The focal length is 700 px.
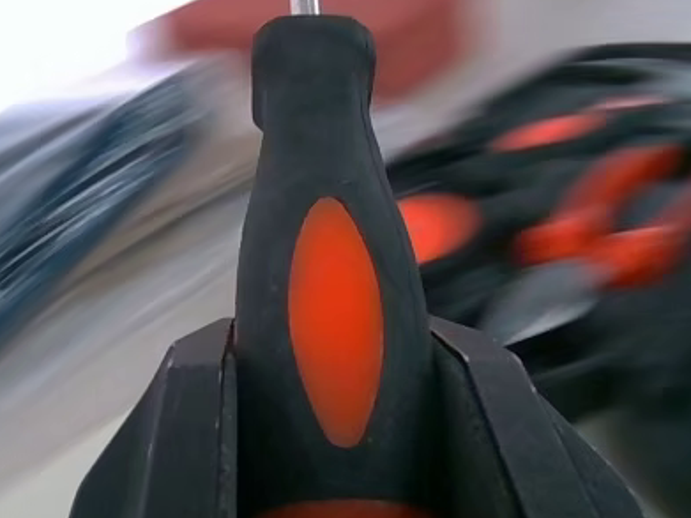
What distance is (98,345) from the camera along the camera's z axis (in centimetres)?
29.8

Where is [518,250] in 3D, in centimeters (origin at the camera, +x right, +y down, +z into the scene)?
(6.3, -0.3, 26.8)

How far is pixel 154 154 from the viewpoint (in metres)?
0.37

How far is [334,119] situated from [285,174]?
0.038 ft

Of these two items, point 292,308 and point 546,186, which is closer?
point 292,308

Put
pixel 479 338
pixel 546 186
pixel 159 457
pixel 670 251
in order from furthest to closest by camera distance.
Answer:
pixel 546 186, pixel 670 251, pixel 479 338, pixel 159 457

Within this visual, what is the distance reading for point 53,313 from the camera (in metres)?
0.32

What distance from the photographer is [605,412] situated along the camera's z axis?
205mm

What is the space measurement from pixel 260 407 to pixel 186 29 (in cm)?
51.9

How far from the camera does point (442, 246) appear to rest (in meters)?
0.26

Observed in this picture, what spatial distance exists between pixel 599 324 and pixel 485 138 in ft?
0.44

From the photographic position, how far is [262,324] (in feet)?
0.26

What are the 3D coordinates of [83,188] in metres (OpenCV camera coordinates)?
(-0.130, -0.035, 0.339)

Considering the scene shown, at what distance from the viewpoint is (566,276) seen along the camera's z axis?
9.80 inches

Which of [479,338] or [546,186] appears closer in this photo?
[479,338]

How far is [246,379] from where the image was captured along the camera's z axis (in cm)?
7.6

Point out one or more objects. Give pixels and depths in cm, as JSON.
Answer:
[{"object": "black-and-orange screwdriver", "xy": [331, 283], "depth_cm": 8.0}]
